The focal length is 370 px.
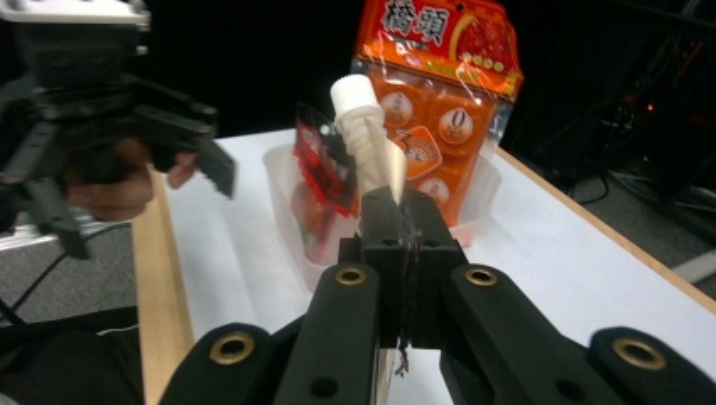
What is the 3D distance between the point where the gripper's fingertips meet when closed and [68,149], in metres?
0.205

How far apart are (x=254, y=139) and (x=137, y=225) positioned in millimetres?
215

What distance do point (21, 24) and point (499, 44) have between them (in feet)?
1.244

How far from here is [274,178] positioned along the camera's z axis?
0.366 meters

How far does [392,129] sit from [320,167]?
11.7cm

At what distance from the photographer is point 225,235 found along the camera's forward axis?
1.352 feet

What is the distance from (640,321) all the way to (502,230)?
16.6cm

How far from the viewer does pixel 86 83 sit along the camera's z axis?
21.7 cm

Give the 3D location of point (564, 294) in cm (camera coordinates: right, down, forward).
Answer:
(22.5, 10.0, 39.5)

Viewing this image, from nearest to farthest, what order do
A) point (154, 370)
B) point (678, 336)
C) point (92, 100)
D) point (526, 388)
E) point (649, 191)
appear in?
point (526, 388)
point (92, 100)
point (154, 370)
point (678, 336)
point (649, 191)

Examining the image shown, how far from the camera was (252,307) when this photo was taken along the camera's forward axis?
345mm

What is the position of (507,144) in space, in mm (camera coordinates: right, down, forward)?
(651, -250, 1588)

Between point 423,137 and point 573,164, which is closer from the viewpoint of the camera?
point 423,137

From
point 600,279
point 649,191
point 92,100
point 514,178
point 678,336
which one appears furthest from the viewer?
point 649,191

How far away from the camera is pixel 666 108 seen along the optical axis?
170.7 cm

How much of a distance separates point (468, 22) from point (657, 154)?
1.972 m

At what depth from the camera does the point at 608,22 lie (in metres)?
1.241

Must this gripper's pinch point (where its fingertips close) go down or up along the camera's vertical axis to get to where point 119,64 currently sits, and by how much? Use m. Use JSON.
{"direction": "up", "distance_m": 0.090}

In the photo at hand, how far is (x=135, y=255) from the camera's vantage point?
0.397m

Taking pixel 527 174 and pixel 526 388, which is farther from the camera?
pixel 527 174

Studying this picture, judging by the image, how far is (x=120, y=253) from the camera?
119.3cm

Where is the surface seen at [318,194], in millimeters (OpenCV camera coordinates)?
(-35, -6, 335)

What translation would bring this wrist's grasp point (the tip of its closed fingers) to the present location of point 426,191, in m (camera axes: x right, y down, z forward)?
(0.071, -0.018, 0.309)

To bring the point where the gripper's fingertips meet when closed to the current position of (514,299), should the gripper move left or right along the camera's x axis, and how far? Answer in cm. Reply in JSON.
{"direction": "right", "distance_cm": 1.9}

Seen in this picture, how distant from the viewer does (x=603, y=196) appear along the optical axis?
1670mm

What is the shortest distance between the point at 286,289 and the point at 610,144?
1.874 m

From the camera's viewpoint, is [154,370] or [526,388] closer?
[526,388]
